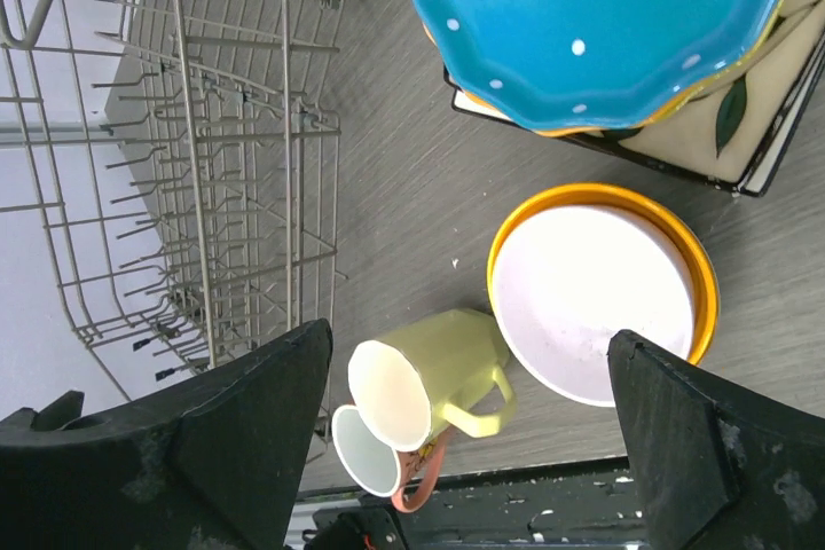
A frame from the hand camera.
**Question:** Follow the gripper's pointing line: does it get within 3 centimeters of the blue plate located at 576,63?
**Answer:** No

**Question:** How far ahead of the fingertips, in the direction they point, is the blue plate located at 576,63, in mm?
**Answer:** 154

